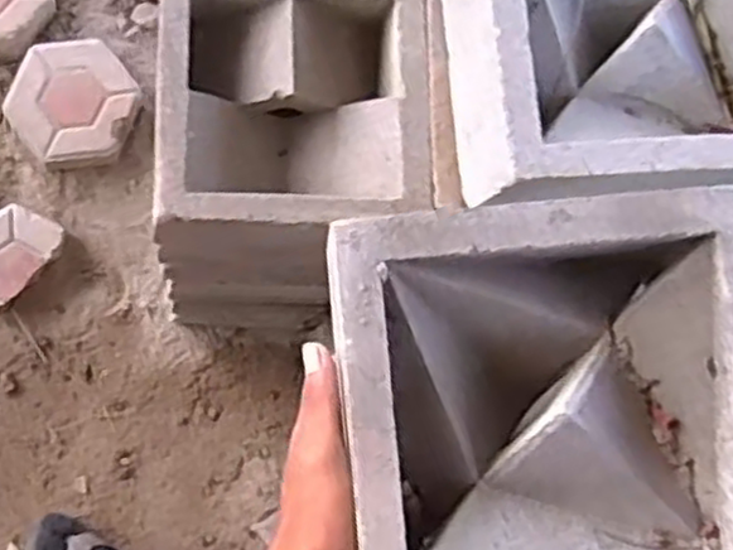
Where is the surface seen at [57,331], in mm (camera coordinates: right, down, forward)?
(-496, 92, 1351)

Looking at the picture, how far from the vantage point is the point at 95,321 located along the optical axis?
136.1 centimetres

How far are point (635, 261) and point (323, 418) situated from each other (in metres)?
0.19

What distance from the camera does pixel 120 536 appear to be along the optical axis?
133.4 cm

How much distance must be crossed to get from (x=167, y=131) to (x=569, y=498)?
13.78 inches

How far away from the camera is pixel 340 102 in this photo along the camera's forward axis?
27.11 inches

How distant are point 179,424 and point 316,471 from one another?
0.97 metres

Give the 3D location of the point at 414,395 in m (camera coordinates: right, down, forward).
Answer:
(0.021, 0.061, 0.466)

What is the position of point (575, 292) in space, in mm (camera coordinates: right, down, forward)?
(105, 8, 494)

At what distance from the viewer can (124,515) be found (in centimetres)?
134.3

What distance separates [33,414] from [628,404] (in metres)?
1.08

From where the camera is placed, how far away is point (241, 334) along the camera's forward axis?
55.12 inches

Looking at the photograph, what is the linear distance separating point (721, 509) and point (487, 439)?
0.11 meters

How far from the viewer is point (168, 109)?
2.023 feet

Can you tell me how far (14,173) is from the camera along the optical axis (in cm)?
135.0

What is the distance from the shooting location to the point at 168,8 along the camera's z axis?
2.067ft

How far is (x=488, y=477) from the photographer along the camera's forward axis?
47.9 cm
